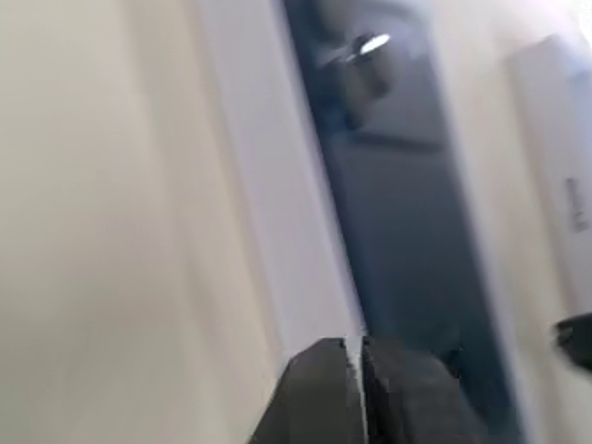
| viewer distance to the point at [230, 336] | 6.4 inches |
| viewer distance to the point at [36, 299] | 4.7 inches |
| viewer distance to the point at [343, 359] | 3.4 inches |
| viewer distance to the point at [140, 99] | 6.3 inches |
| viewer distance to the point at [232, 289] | 6.6 inches |
